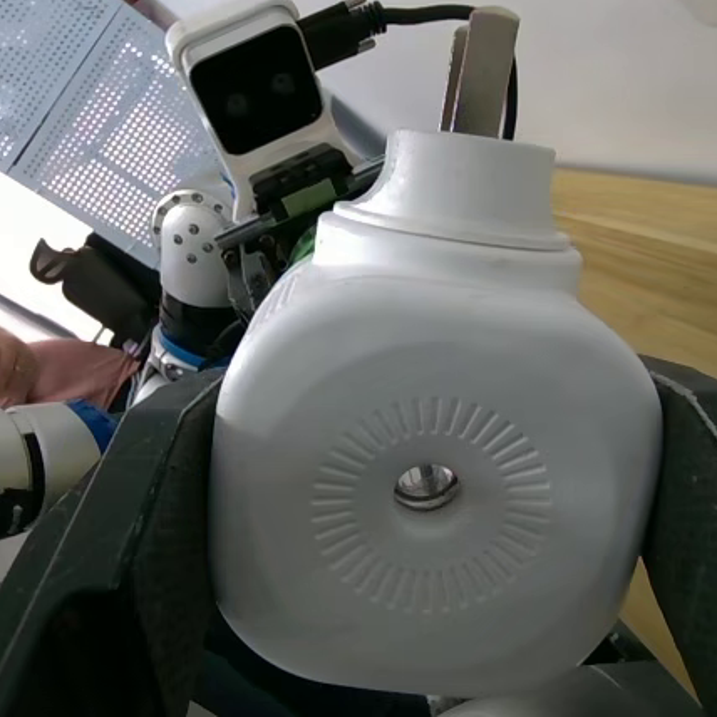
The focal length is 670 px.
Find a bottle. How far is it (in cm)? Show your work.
Pixel: (438, 433)
Opposite edges: (221, 389), (660, 438)
Span in pixels = √((660 - 221)² + (438 - 389)²) = 442 px
Physical span ≈ 5.4 cm
Distance = focal length × physical span / span in pixels = 670 × 5.4 / 442 = 8.2 cm
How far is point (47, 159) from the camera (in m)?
1.292
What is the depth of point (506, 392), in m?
0.078
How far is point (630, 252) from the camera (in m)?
0.607
